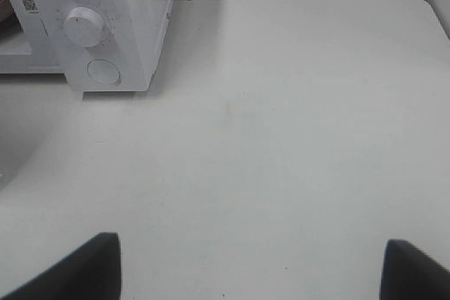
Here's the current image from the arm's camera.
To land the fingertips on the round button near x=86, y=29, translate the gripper 16.5 cm left, 3.0 cm up and 36.4 cm forward.
